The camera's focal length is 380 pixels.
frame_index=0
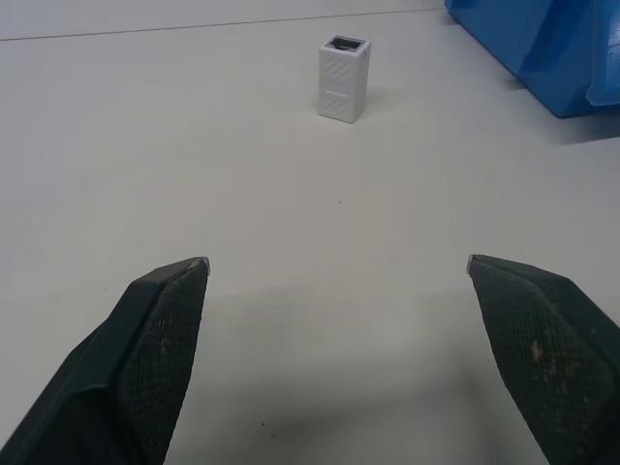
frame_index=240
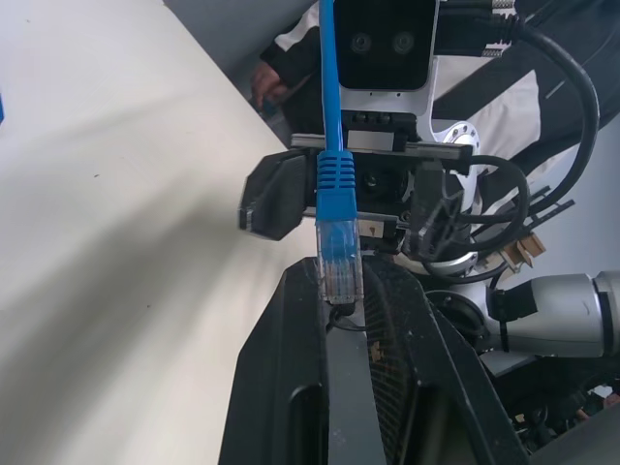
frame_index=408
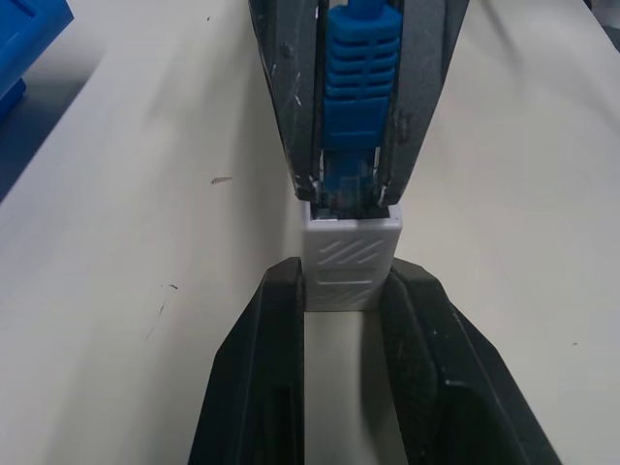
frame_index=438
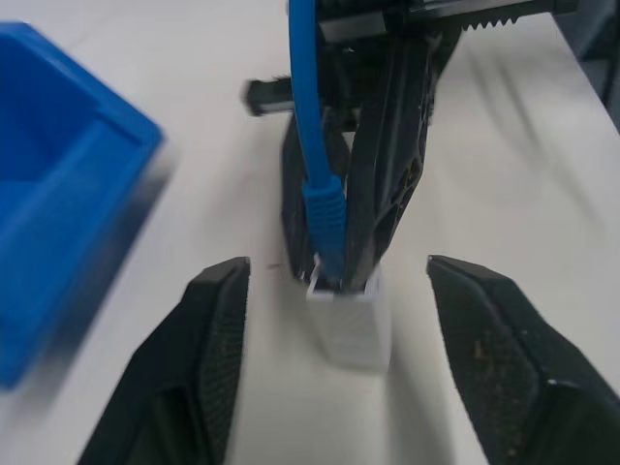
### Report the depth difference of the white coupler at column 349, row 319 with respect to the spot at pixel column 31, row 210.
-1.1 inches.

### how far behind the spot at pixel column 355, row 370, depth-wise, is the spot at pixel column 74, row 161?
The spot at pixel column 74, row 161 sits 0.8 inches further back.

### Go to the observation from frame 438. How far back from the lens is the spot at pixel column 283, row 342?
Estimated at 5.1 inches.

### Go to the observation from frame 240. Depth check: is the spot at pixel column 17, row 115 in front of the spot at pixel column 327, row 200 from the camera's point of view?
No

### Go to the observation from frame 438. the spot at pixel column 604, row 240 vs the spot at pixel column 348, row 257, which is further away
The spot at pixel column 604, row 240 lies farther out.

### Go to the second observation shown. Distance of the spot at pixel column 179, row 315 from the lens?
Close to 9.2 inches.

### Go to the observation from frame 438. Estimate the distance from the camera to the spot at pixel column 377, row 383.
Depth: 4.8 inches.

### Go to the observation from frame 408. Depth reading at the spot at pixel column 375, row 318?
Roughly 3.8 inches.

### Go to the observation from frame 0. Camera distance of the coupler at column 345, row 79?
7.3 inches, roughly.

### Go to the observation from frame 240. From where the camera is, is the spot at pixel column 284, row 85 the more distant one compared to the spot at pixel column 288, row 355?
Yes

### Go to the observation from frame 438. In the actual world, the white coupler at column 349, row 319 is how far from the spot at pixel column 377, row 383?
Roughly 1.4 inches in a straight line.

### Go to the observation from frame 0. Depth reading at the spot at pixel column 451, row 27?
11.1 inches.

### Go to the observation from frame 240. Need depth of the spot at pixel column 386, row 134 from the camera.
About 7.1 inches from the camera.

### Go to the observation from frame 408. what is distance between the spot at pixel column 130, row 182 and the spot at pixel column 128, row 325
They're about 2.0 inches apart.

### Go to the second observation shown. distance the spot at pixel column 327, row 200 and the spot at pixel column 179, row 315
roughly 6.6 inches

